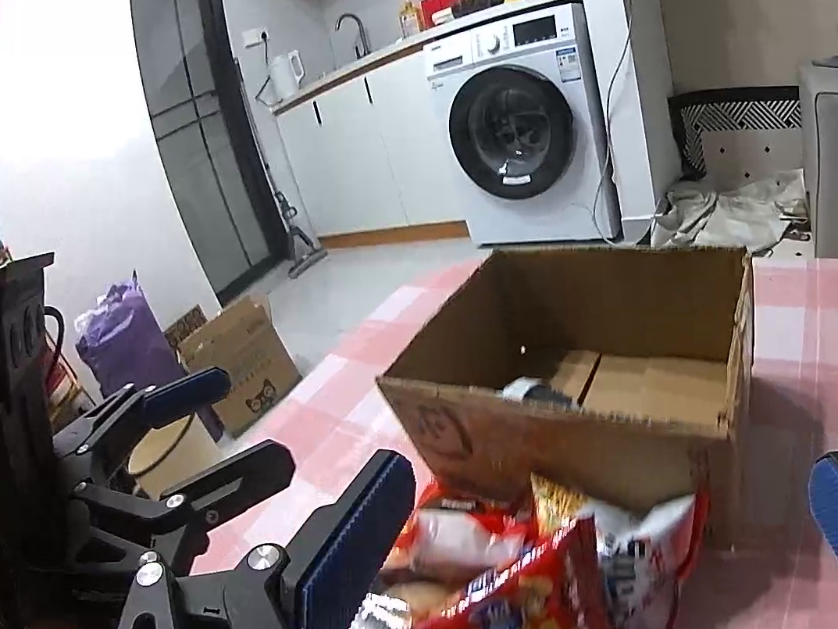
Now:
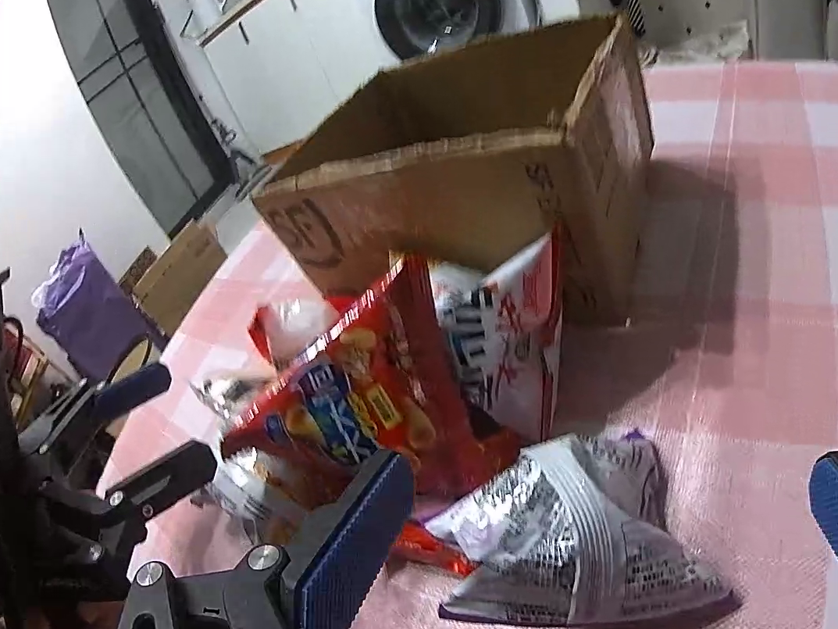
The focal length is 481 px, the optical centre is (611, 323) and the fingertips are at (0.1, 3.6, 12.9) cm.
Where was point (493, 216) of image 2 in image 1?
[643, 471]
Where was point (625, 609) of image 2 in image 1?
out of view
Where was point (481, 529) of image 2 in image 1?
out of view
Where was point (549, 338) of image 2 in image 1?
[681, 573]
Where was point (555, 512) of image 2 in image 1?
out of view
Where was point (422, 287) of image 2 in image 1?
[591, 544]
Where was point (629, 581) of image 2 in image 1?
out of view
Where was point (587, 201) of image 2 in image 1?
[731, 474]
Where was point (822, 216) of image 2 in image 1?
out of view
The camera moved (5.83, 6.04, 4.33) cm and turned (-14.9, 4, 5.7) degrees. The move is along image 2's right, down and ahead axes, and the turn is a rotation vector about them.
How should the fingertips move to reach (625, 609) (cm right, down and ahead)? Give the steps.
Same point in image 1: out of view, so can't triangulate
Estimated depth ≈ 13.7 cm
Right of the camera ≈ 0.4 cm
Down from the camera ≈ 9.3 cm
From the fingertips = (right, down, depth) - fingertips = (0.4, 9.3, 13.7) - (0.1, 3.6, 12.9) = (0.3, 5.7, 0.8) cm
If I closed now, would that point be between the fingertips? no
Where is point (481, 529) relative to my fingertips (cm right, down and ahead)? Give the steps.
Same point in image 1: out of view, so can't triangulate
Estimated depth ≈ 15.0 cm
Right of the camera ≈ -4.5 cm
Down from the camera ≈ 7.1 cm
From the fingertips = (right, down, depth) - fingertips = (-4.5, 7.1, 15.0) - (0.1, 3.6, 12.9) = (-4.6, 3.5, 2.1) cm
If I closed now, would that point be between the fingertips? no
